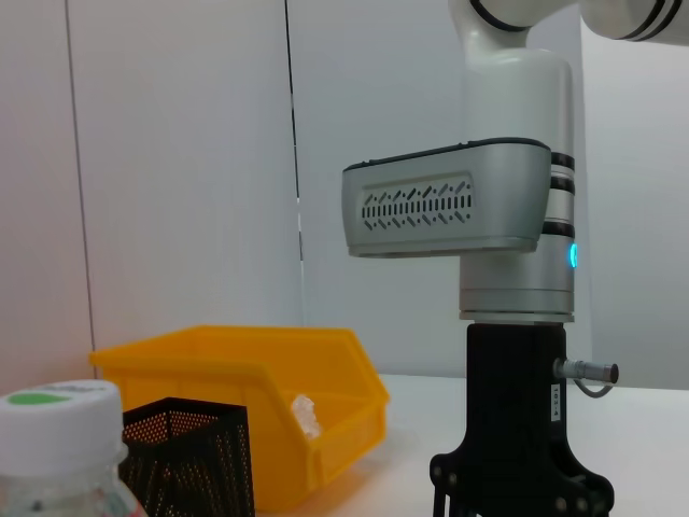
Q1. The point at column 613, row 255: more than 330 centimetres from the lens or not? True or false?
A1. False

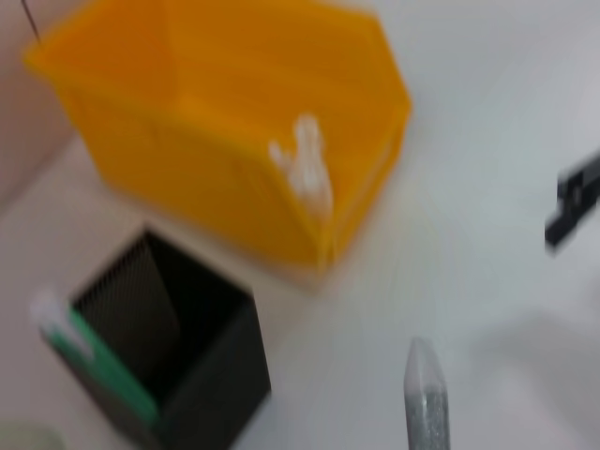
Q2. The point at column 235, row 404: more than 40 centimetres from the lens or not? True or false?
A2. False

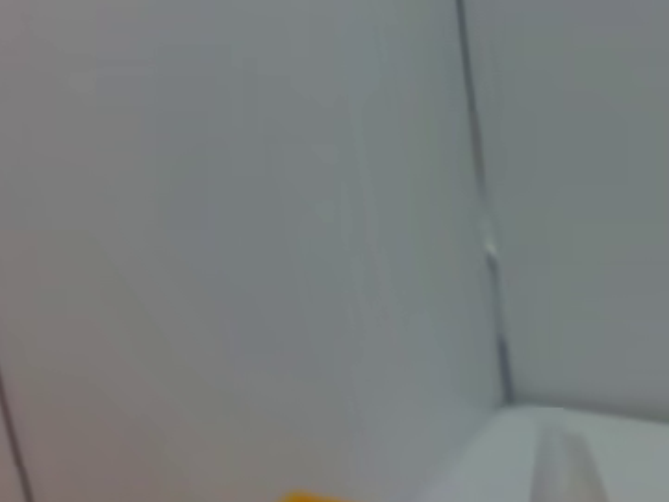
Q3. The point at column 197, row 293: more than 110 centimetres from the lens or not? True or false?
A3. False

